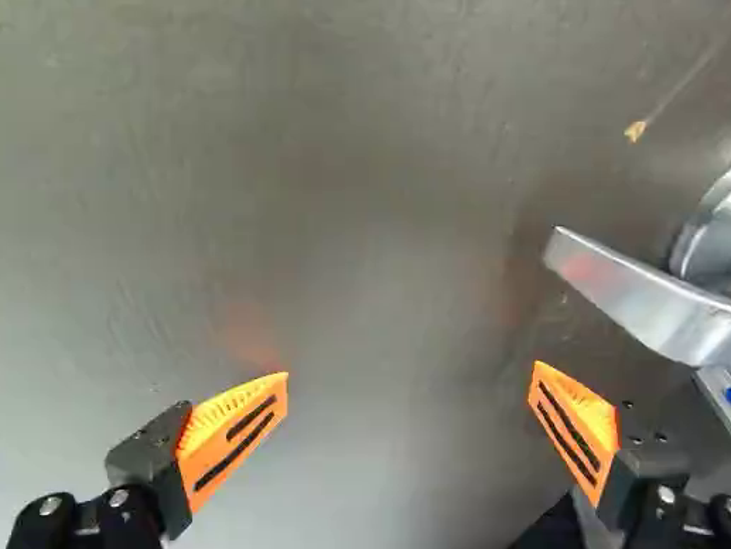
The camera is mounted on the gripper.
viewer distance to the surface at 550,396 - 148 millimetres
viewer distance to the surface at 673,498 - 88 millimetres
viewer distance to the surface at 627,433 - 101 millimetres
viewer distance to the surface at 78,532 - 96 millimetres
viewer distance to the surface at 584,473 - 119 millimetres
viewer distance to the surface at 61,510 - 99 millimetres
